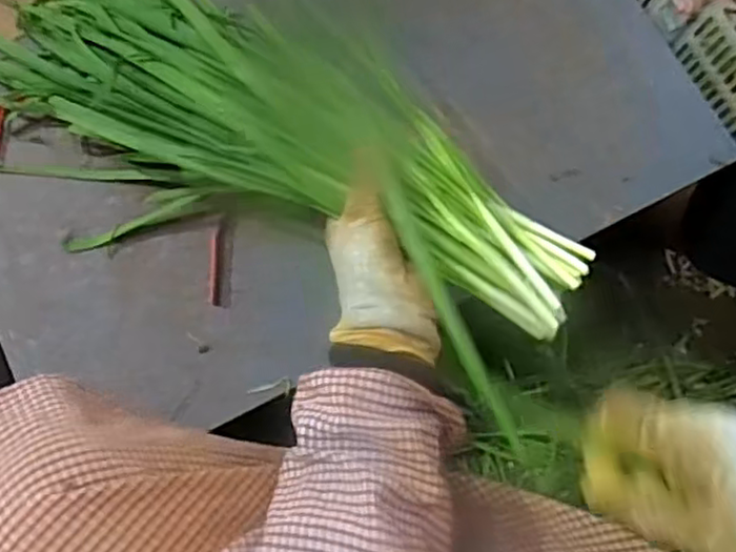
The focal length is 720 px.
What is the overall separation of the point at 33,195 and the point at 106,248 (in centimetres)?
7.5

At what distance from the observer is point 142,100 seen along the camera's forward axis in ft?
1.684

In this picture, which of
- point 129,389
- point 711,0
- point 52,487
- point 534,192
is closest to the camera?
point 52,487

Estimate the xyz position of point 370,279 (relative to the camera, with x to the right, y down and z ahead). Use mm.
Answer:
(1, 2, 445)

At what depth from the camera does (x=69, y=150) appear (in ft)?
1.877

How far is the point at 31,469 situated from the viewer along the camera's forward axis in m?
0.362

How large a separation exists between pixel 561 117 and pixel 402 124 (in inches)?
7.75

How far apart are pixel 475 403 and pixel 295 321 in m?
0.221

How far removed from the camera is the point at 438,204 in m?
0.450

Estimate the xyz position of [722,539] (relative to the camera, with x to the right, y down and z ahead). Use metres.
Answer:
(0.163, 0.122, 0.352)

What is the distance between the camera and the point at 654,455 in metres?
0.367

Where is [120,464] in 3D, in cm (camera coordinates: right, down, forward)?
(-13.4, 10.1, 38.0)

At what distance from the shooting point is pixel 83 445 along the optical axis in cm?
37.8

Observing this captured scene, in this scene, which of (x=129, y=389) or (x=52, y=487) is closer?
(x=52, y=487)

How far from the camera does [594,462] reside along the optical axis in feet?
1.279

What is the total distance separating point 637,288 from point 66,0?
0.685 metres

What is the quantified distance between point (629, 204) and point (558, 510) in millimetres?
259

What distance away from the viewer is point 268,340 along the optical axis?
559mm

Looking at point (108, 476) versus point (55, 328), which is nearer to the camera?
point (108, 476)

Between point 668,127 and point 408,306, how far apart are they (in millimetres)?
302

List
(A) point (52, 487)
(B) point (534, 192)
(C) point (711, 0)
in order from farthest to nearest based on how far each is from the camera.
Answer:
(C) point (711, 0) > (B) point (534, 192) > (A) point (52, 487)

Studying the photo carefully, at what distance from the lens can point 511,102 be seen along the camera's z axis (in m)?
0.619

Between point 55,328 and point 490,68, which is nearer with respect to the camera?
point 55,328
